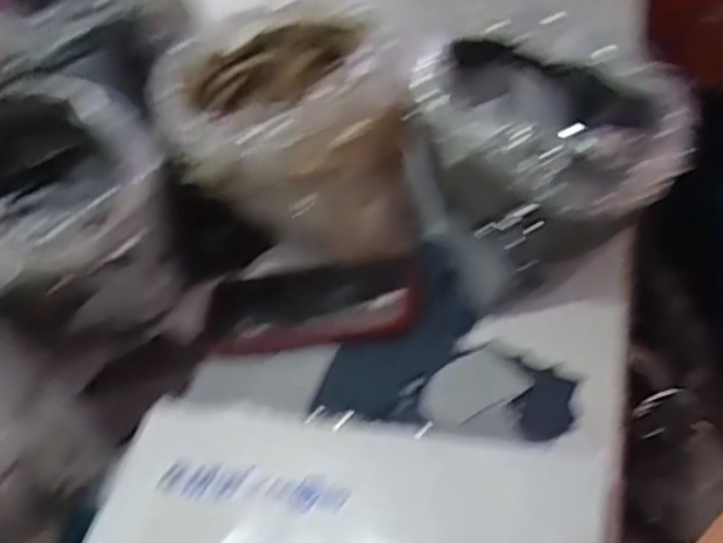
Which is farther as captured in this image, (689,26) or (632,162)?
(689,26)

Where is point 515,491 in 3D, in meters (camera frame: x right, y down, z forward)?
(0.096, 0.137, 0.472)

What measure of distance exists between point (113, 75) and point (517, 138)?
0.394 m

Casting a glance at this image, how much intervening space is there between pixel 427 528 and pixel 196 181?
1.113 feet

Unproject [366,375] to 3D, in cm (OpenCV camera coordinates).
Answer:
(0.6, 7.9, 58.6)

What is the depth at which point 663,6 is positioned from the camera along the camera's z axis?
3.007ft

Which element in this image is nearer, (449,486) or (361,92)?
(449,486)

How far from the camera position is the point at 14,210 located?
1.980 feet

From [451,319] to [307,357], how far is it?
11.4 cm

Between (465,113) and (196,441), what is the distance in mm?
304

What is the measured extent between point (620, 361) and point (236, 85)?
1.265 feet

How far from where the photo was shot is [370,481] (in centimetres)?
47.9

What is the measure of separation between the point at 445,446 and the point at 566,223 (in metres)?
0.195

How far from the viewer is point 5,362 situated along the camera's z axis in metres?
0.540

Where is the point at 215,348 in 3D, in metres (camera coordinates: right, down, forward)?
(-0.109, 0.061, 0.620)

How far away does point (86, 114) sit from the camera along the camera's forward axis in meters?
0.647

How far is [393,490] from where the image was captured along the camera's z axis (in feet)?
1.555

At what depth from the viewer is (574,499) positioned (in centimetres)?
46.9

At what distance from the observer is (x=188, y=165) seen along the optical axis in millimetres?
643

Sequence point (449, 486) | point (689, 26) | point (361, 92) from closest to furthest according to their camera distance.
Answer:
point (449, 486) → point (361, 92) → point (689, 26)

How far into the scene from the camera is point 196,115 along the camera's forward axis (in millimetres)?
636

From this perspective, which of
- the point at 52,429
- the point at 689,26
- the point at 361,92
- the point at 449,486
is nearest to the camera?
the point at 449,486
